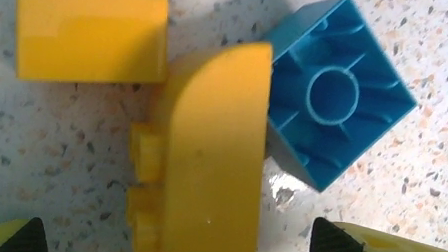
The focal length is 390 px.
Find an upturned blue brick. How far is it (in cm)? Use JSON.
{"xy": [339, 94], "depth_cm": 9.1}
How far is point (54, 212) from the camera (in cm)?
9.9
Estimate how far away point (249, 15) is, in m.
0.104
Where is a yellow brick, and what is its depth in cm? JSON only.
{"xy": [92, 34], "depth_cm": 8.2}
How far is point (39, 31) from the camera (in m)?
0.080
